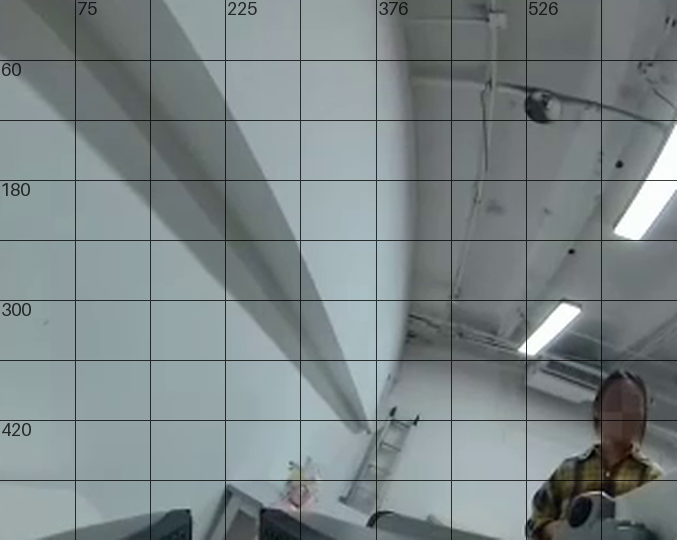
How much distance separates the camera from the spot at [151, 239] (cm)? I'd estimate 58.6 centimetres.
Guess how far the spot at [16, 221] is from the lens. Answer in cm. It's 33.0 centimetres away.
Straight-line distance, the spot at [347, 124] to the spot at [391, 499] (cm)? My estimate is 446.8 centimetres.
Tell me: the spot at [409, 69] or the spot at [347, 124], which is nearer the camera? The spot at [347, 124] is nearer the lens.
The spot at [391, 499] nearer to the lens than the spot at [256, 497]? nope
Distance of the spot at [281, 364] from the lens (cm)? 131.2 centimetres, roughly.
